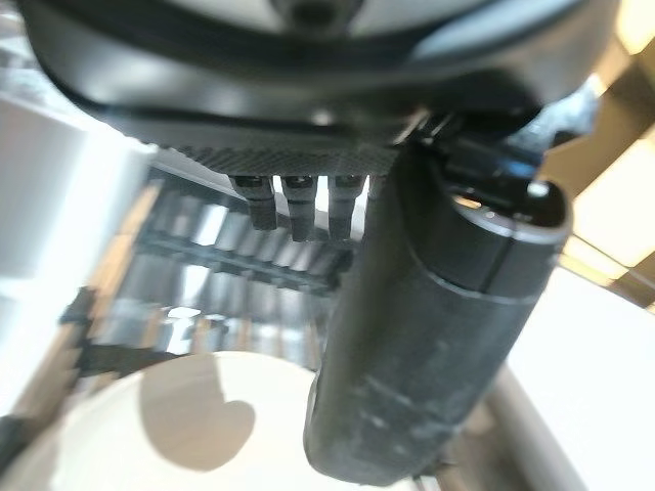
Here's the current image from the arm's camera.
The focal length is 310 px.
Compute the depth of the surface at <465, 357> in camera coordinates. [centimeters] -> 6.2 centimetres
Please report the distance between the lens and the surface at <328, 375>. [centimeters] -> 8.3 centimetres
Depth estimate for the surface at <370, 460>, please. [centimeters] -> 8.6 centimetres
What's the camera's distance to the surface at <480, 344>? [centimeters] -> 6.0 centimetres
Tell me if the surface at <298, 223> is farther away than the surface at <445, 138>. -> yes
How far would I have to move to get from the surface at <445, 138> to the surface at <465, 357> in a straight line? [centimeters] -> 4.2 centimetres
